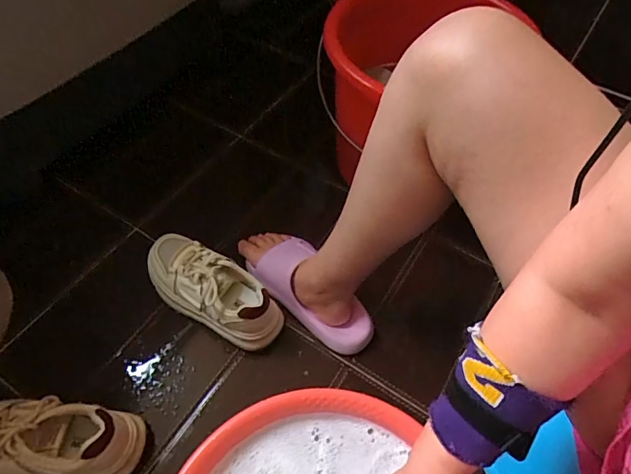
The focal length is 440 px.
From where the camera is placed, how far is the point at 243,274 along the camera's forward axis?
67.9 cm

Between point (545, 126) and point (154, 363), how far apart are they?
607 millimetres

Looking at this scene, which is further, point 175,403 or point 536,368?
point 175,403

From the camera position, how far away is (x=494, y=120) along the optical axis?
0.366m

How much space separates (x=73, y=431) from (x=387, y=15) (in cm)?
85.2

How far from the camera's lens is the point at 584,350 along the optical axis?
1.040 ft

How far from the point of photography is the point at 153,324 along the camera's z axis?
0.729m

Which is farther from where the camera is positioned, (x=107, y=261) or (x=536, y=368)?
(x=107, y=261)

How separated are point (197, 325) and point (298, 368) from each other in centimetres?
18.0

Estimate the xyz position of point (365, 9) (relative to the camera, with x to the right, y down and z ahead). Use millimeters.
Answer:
(88, -399, 773)

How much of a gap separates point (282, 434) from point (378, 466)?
12.3 cm

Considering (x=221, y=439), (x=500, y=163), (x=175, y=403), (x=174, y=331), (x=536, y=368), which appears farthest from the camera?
(x=174, y=331)

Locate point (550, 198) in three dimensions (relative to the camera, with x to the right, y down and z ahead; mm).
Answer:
(197, -32, 366)

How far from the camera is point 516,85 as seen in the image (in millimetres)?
359

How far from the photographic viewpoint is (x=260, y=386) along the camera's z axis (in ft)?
2.205

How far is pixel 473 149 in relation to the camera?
0.382m

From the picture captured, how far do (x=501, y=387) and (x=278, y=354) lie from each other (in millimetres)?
418

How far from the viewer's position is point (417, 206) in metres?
0.499

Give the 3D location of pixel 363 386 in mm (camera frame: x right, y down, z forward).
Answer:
(74, 230, 676)

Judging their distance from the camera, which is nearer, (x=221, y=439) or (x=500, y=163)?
(x=500, y=163)

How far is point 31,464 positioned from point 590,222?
628 millimetres

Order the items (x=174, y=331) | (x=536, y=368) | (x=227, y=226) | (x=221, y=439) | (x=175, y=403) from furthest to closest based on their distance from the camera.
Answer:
(x=227, y=226), (x=174, y=331), (x=175, y=403), (x=221, y=439), (x=536, y=368)

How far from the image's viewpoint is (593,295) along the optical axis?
0.980 feet
